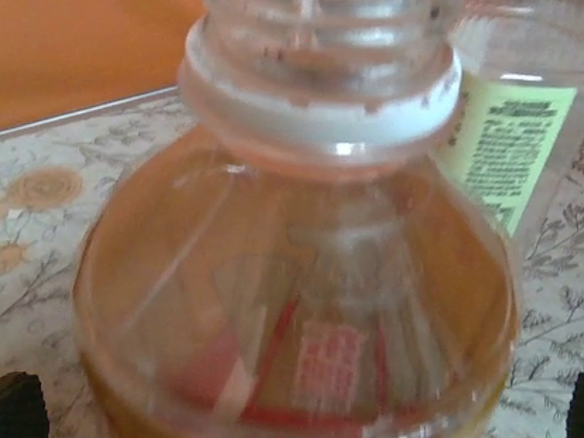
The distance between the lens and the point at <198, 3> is 424 millimeters.
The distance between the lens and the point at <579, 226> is 315 millimeters.
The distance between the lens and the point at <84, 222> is 288 millimeters.
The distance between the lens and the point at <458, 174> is 205 millimeters.
